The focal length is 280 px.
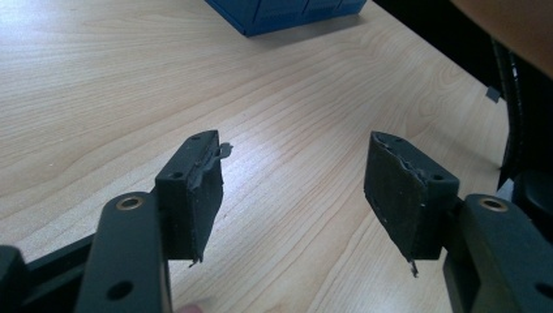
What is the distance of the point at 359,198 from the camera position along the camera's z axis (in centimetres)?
20.7

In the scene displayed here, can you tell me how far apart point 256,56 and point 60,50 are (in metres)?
0.150

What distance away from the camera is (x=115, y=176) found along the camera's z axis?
0.152 metres

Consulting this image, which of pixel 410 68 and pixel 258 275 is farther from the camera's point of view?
pixel 410 68

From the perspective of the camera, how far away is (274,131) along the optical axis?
8.55 inches

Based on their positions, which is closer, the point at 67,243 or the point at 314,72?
the point at 67,243

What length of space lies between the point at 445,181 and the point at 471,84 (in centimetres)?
46.1

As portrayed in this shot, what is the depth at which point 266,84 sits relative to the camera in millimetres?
249

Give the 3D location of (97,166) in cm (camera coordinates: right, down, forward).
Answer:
(-9.7, 0.5, 15.2)

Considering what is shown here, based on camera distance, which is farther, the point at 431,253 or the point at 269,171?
the point at 269,171

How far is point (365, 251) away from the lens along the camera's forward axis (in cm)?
18.2

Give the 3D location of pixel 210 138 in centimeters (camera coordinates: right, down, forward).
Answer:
(-2.3, -0.6, 9.9)

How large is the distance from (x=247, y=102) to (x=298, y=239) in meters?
0.114

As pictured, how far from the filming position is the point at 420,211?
7.7 cm

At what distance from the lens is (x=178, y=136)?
182 mm

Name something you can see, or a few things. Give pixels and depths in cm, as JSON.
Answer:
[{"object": "blue rack", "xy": [287, 14], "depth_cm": 30.4}]

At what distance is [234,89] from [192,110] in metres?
0.044

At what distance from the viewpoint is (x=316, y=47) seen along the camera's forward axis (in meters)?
0.323
